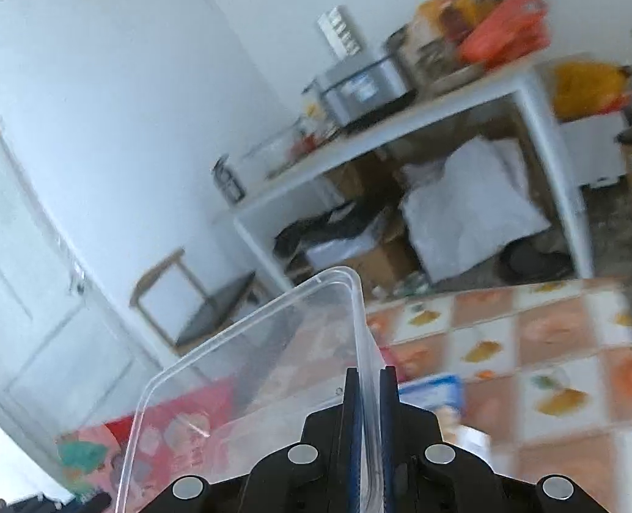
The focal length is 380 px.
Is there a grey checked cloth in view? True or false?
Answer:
false
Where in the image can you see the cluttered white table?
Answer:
column 427, row 120
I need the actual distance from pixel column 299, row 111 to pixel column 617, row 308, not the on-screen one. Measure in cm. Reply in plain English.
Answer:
Approximately 254 cm.
